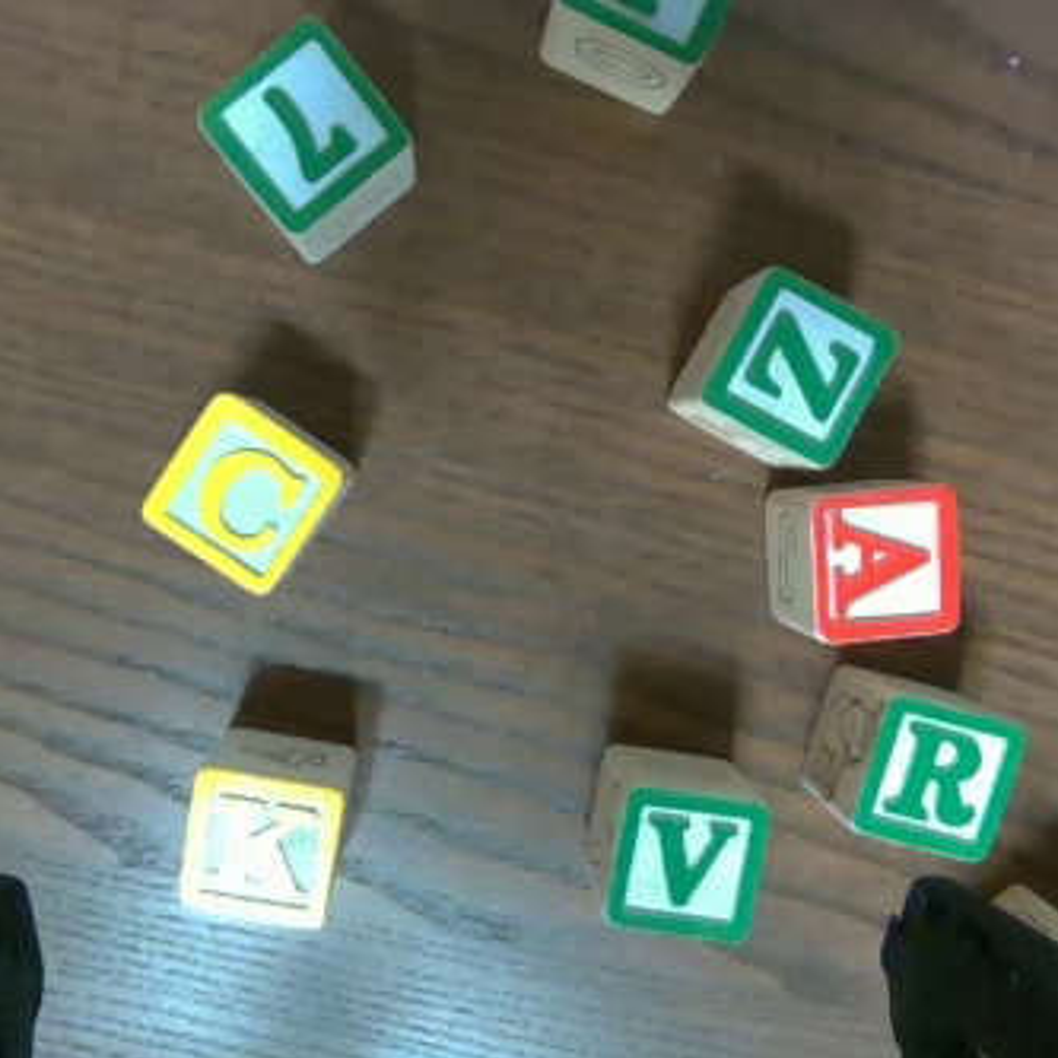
Operator: Tell me if the yellow-faced cube located at x=252, y=481 is wider than 61 millimetres.
Robot: no
